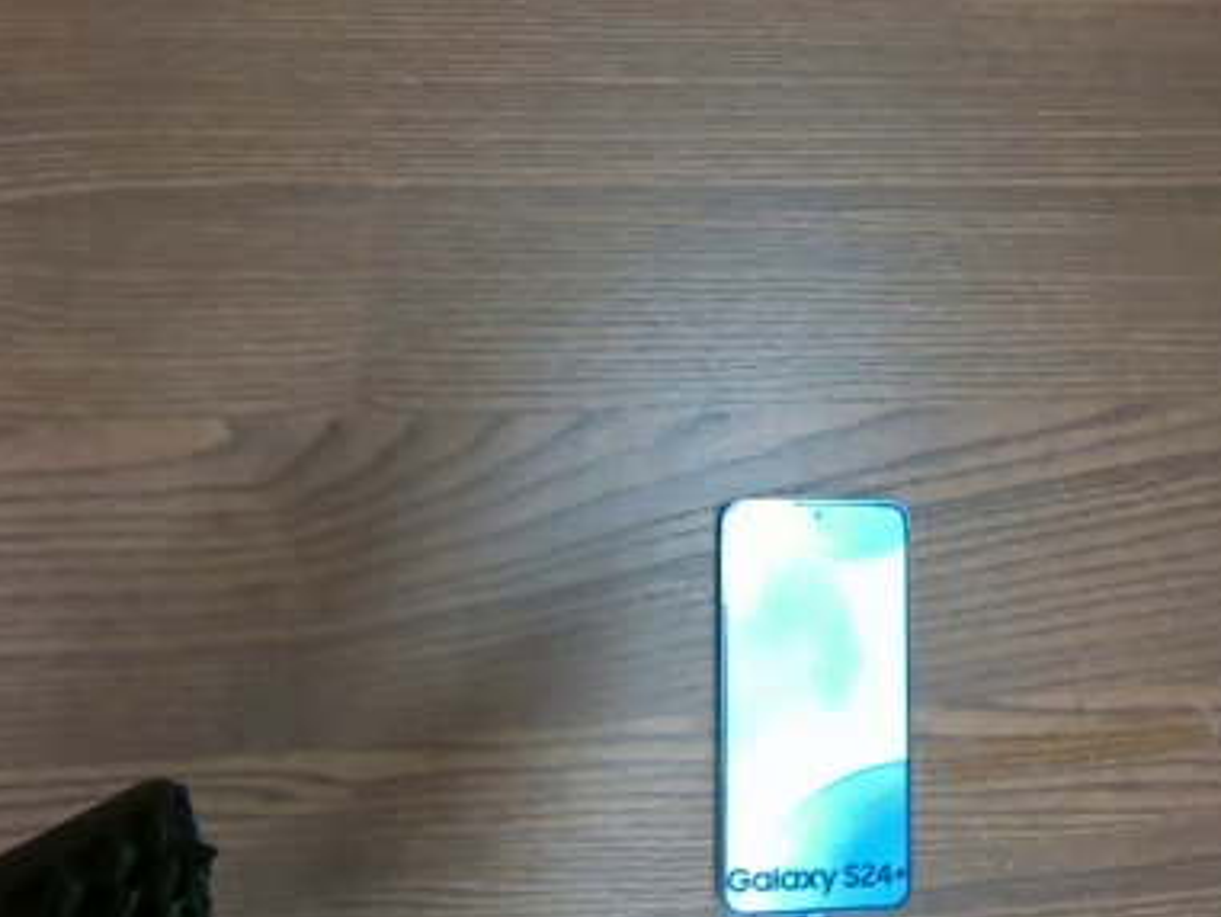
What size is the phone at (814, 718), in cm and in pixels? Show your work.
Actual size ≈ 15.7 cm
Edges: (814, 501), (814, 912)
Size in the image = 912 - 501 = 411 px
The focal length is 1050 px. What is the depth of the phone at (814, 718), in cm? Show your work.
Depth = focal length * actual size / size in the image = 1050 * 15.7 / 411 = 40.1 cm
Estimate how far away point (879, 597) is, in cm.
41.0
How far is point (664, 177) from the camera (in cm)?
41.9
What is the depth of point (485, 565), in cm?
39.5
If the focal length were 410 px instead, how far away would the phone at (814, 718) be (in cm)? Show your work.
Depth = focal length * actual size / size in the image = 410 * 15.7 / 411 = 15.7 cm
